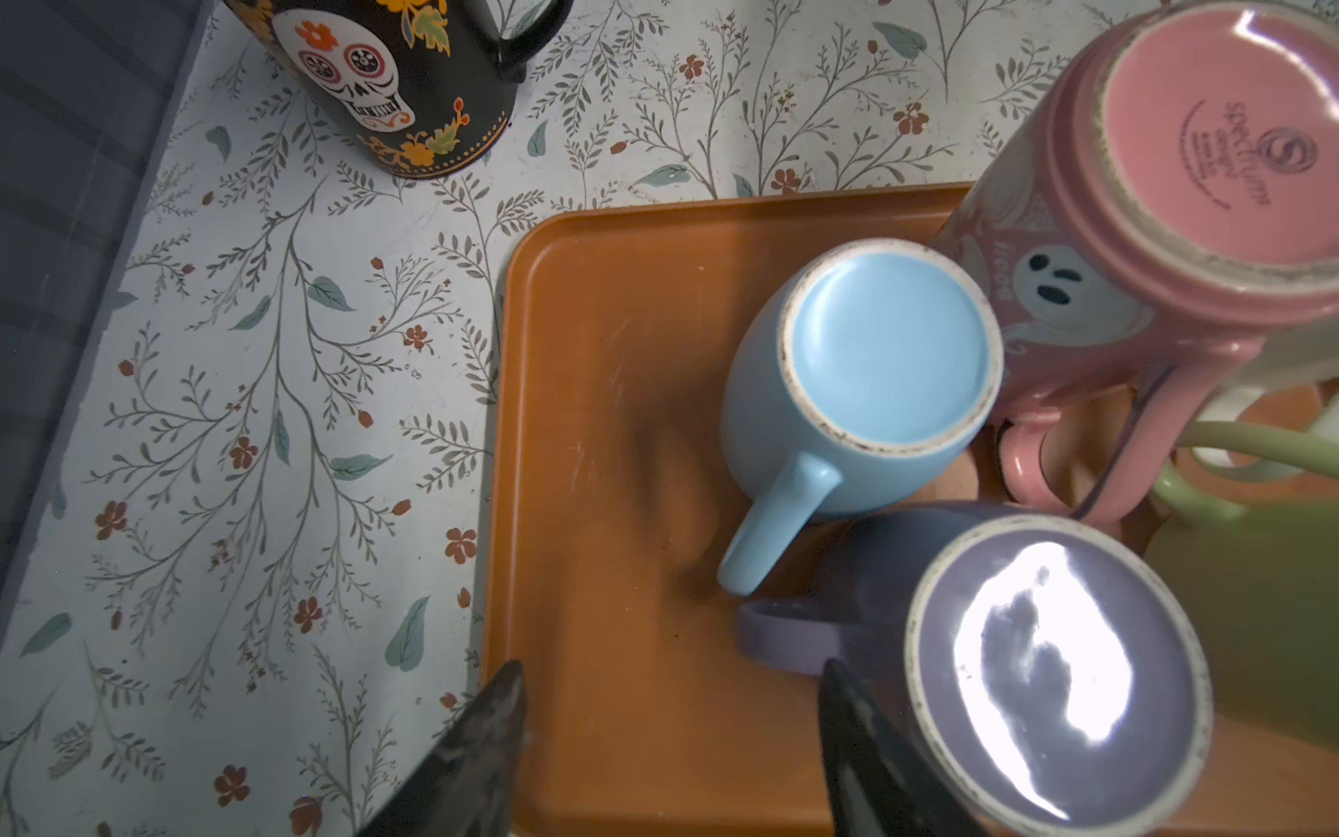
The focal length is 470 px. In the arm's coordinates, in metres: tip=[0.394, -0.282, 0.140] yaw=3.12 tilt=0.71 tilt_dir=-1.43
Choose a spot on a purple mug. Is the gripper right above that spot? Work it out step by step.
Purple mug: at (1006, 623)
Going straight down, the gripper lands at: (703, 606)
Offset right in the picture ≈ 0.086 m
Offset up in the picture ≈ 0.007 m (as if seen from straight overhead; perspective puts the point's pixel below the landing spot)
Picture right, in the arm's axes = (cos(yaw), sin(yaw)) = (cos(3.12), sin(3.12)) = (-1.000, 0.022)
Picture up, in the arm's axes = (-sin(yaw), cos(yaw)) = (-0.022, -1.000)
Move = offset right × picture right + offset up × picture up = 0.086 × (-1.000, 0.022) + 0.007 × (-0.022, -1.000) = (-0.086, -0.005) m
Goal = tip + move = (0.394, -0.282) + (-0.086, -0.005) = (0.308, -0.287) m
Distance to move = √((-0.086)² + (-0.005)²) = 0.086 m
Lined up (within 0.02 m)? 0.086 ≥ 0.02, so no
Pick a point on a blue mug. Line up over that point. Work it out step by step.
Blue mug: at (862, 388)
Going straight down, the gripper lands at: (703, 606)
Offset right in the picture ≈ 0.049 m
Offset up in the picture ≈ 0.063 m
Picture right, in the arm's axes = (cos(yaw), sin(yaw)) = (cos(3.12), sin(3.12)) = (-1.000, 0.022)
Picture up, in the arm's axes = (-sin(yaw), cos(yaw)) = (-0.022, -1.000)
Move = offset right × picture right + offset up × picture up = 0.049 × (-1.000, 0.022) + 0.063 × (-0.022, -1.000) = (-0.050, -0.062) m
Goal = tip + move = (0.394, -0.282) + (-0.050, -0.062) = (0.344, -0.344) m
Distance to move = √((-0.050)² + (-0.062)²) = 0.080 m
Lined up to begin with (within 0.02 m)? 0.080 ≥ 0.02, so no
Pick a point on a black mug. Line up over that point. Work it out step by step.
Black mug: at (411, 74)
Going straight down, the gripper lands at: (703, 606)
Offset right in the picture ≈ -0.127 m
Offset up in the picture ≈ 0.224 m
Picture right, in the arm's axes = (cos(yaw), sin(yaw)) = (cos(3.12), sin(3.12)) = (-1.000, 0.022)
Picture up, in the arm's axes = (-sin(yaw), cos(yaw)) = (-0.022, -1.000)
Move = offset right × picture right + offset up × picture up = -0.127 × (-1.000, 0.022) + 0.224 × (-0.022, -1.000) = (0.122, -0.227) m
Goal = tip + move = (0.394, -0.282) + (0.122, -0.227) = (0.516, -0.509) m
Distance to move = √(0.122² + (-0.227)²) = 0.258 m
Lined up to begin with (within 0.02 m)? 0.258 ≥ 0.02, so no
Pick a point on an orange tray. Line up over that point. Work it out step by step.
Orange tray: at (671, 734)
Going straight down, the gripper lands at: (703, 606)
Offset right in the picture ≈ -0.015 m
Offset up in the picture ≈ -0.048 m
Picture right, in the arm's axes = (cos(yaw), sin(yaw)) = (cos(3.12), sin(3.12)) = (-1.000, 0.022)
Picture up, in the arm's axes = (-sin(yaw), cos(yaw)) = (-0.022, -1.000)
Move = offset right × picture right + offset up × picture up = -0.015 × (-1.000, 0.022) + (-0.048) × (-0.022, -1.000) = (0.016, 0.048) m
Goal = tip + move = (0.394, -0.282) + (0.016, 0.048) = (0.410, -0.234) m
Distance to move = √(0.016² + 0.048²) = 0.051 m
Lined up to begin with (within 0.02 m)? 0.051 ≥ 0.02, so no
